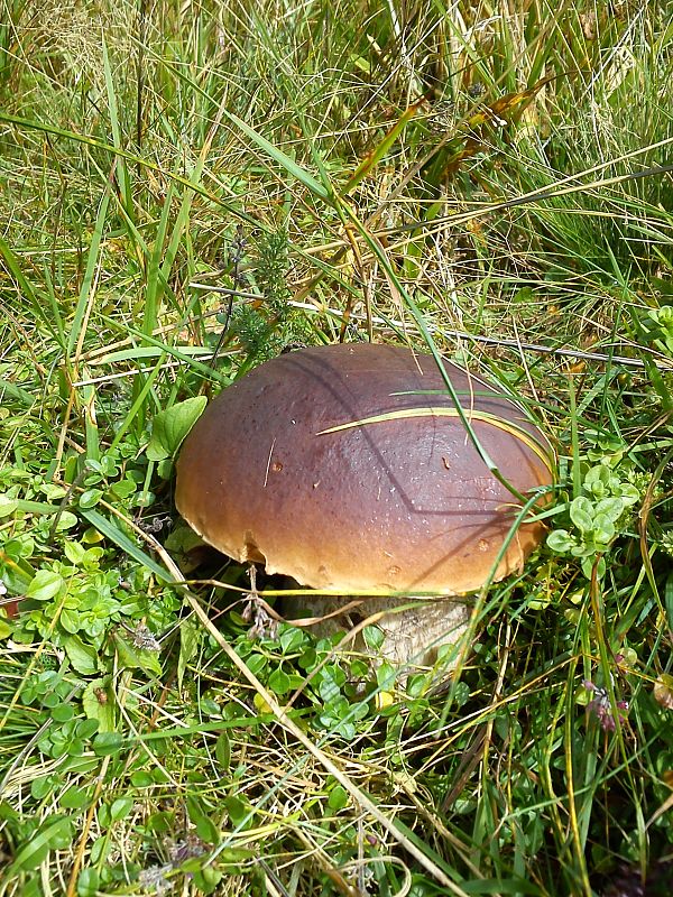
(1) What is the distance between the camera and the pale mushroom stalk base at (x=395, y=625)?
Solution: About 37.9 centimetres.
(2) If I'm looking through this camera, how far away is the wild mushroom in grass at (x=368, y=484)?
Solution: 33.6 centimetres, roughly.
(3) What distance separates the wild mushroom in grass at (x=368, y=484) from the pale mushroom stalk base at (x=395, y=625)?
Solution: Just about 7.1 centimetres.
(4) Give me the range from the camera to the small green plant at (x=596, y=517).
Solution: I'd estimate 35.9 centimetres.
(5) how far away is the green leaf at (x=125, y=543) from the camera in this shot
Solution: Its depth is about 38.7 centimetres.
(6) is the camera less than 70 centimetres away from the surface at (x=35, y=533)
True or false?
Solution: true
